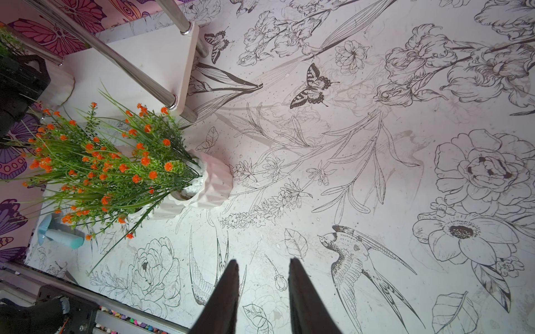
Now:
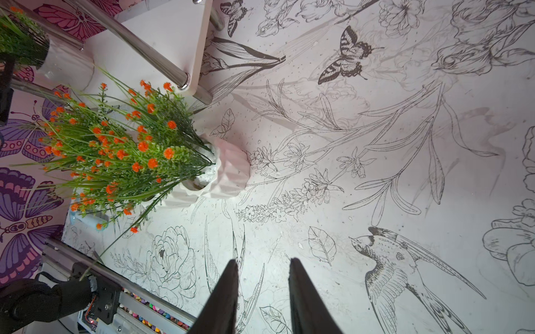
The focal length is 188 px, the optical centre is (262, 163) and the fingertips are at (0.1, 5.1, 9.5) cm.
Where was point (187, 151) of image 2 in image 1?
[182, 165]
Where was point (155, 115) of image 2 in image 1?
[152, 133]
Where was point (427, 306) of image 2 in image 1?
[377, 286]
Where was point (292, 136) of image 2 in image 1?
[269, 151]
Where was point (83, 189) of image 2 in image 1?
[75, 201]
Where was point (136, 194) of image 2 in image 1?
[130, 204]
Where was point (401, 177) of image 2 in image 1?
[355, 184]
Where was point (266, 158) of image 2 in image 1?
[247, 170]
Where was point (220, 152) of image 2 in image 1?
[207, 166]
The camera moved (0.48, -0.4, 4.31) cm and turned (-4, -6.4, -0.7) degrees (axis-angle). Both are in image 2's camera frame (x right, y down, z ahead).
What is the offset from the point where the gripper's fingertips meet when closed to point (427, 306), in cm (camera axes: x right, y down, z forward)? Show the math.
Same point in image 1: (377, 286)
Lens distortion: small
Corrected for the turn = (377, 286) rotated by (4, 6.4, 0.7) degrees = (401, 278)
Disparity in y = 278 - 306 = -28 px
Pixels from centre = 278 - 163 = 115 px
Depth = (focal length × move down - pixels from centre × move ahead) / disparity = (188 × (-0.4) - 115 × 4.31) / (-28) = (-75.2 - 495.65) / (-28) = -570.85 / (-28) = 20.4 cm
Right of the camera ≈ 17.9 cm
Down from the camera ≈ 14.5 cm
Offset = (right, down, depth) - fingertips = (17.9, 14.5, 20.4) - (0.1, 5.1, 9.5) = (17.8, 9.4, 10.9) cm
Between the fingers? no
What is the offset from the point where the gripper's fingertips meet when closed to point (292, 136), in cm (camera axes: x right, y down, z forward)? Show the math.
Same point in image 1: (269, 151)
Lens distortion: small
Corrected for the turn = (269, 151) rotated by (4, 6.4, 0.7) degrees = (291, 138)
Disparity in y = 138 - 136 = 2 px, too small to triangulate
Depth ≈ 29.6 cm
Right of the camera ≈ 4.7 cm
Down from the camera ≈ -4.0 cm
Offset = (right, down, depth) - fingertips = (4.7, -4.0, 29.6) - (0.1, 5.1, 9.5) = (4.6, -9.1, 20.1) cm
Between the fingers? no
